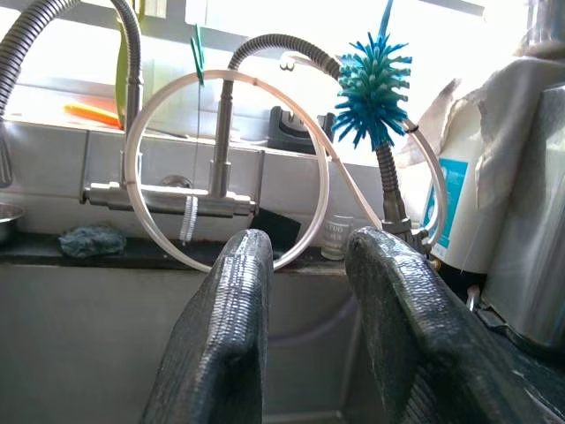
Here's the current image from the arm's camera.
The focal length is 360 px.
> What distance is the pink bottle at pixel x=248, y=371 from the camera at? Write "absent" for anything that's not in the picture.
absent
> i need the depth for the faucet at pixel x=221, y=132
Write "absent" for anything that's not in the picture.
390 mm.
